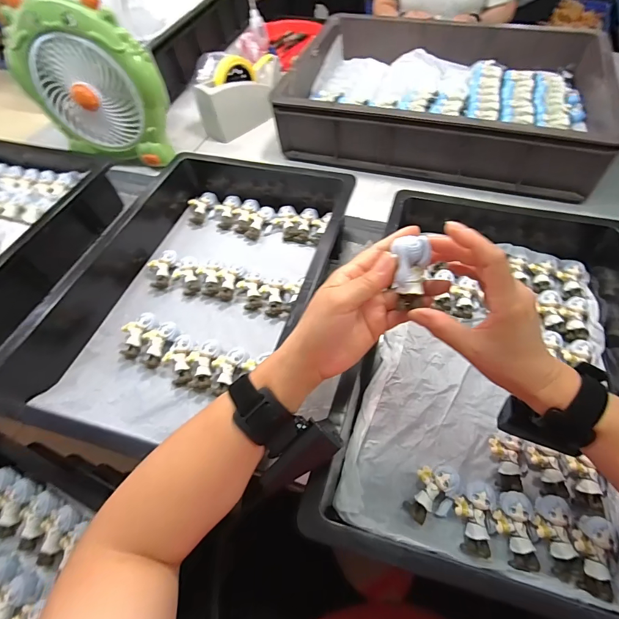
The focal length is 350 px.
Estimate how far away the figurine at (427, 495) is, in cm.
35.4
